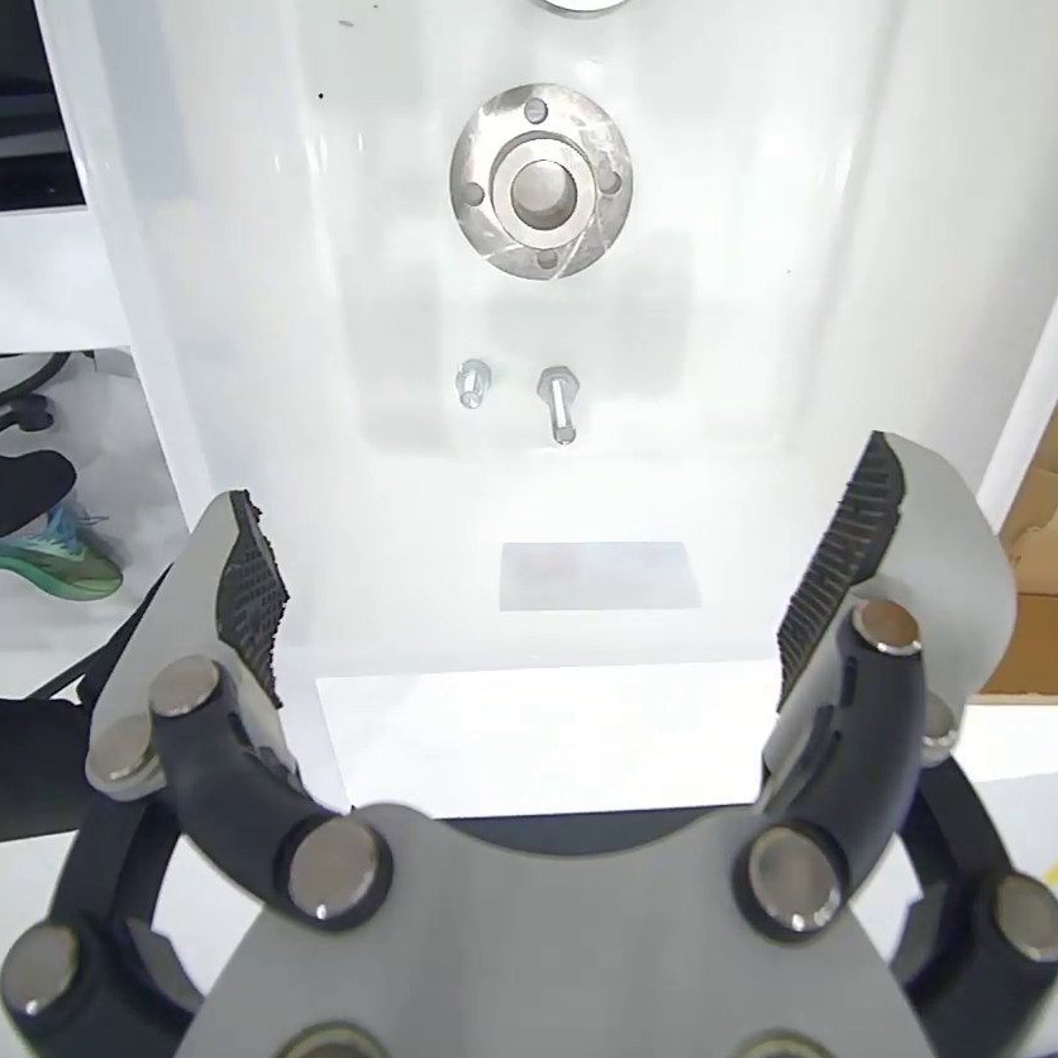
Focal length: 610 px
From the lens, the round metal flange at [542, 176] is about 0.170 m away.
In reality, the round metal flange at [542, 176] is 0.055 m wide.
